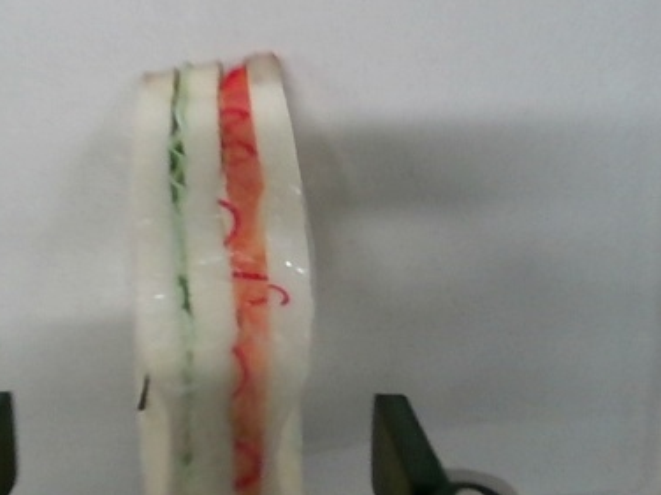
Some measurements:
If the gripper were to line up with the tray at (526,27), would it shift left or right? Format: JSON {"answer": "right"}
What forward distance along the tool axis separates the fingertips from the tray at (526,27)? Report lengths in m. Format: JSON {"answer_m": 0.081}
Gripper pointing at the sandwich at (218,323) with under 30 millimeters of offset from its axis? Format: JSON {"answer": true}
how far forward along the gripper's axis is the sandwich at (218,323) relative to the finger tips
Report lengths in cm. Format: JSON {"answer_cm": 1.0}
